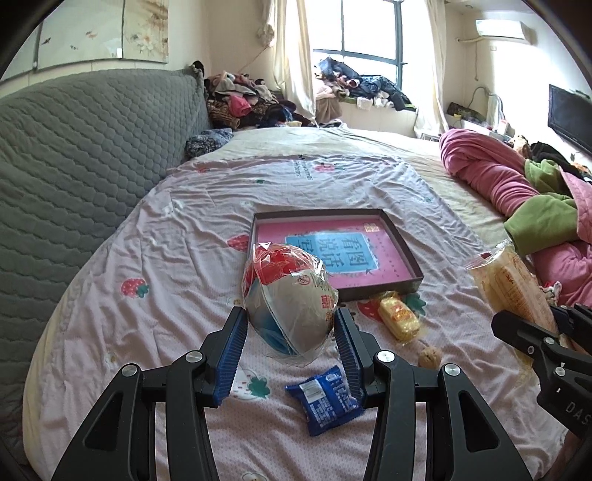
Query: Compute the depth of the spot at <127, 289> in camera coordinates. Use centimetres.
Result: Roughly 36.1 centimetres.
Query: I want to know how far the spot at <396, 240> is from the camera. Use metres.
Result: Roughly 0.458 metres.
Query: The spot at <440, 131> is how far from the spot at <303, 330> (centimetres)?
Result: Roughly 306.1 centimetres.
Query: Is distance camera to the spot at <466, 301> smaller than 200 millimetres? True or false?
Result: False.
